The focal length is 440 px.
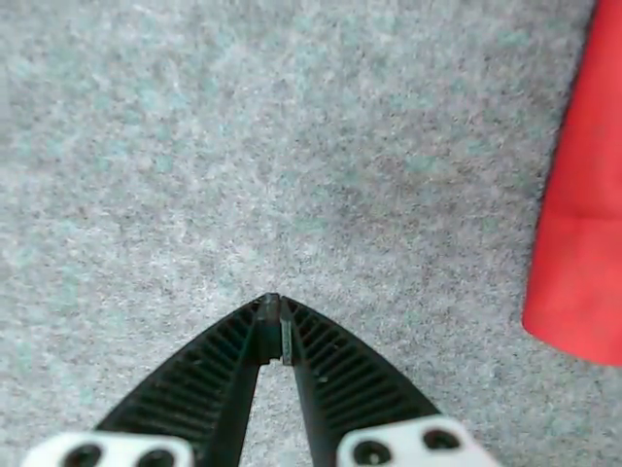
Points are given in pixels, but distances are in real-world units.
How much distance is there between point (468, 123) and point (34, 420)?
8.15 inches

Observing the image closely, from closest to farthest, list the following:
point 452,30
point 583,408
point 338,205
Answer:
point 452,30 < point 338,205 < point 583,408

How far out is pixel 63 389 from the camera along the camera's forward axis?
0.181 meters

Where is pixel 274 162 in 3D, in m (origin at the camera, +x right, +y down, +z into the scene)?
(-0.008, -0.021, 0.142)

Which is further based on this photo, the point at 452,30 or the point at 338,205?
the point at 338,205

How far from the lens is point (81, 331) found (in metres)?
0.169

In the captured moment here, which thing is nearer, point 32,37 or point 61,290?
point 32,37

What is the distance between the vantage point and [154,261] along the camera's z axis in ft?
0.514

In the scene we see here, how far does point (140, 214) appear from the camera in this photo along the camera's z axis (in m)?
0.149

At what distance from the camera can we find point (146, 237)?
15.3 centimetres

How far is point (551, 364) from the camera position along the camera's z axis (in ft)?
0.584

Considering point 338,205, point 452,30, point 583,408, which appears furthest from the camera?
point 583,408

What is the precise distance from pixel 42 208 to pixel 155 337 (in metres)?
0.061

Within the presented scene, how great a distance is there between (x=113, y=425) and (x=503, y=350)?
0.149m

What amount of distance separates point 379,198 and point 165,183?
0.231 ft

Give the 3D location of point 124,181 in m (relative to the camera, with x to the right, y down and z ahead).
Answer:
(-0.057, -0.016, 0.144)

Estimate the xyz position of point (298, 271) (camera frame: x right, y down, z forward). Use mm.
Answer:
(0, 15, 158)

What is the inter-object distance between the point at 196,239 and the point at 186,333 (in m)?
0.041

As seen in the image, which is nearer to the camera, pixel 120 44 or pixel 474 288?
pixel 120 44

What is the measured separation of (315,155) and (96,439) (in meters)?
0.097

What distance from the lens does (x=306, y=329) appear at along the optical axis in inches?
4.45

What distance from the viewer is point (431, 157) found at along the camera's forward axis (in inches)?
5.54

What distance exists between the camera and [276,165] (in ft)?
0.466
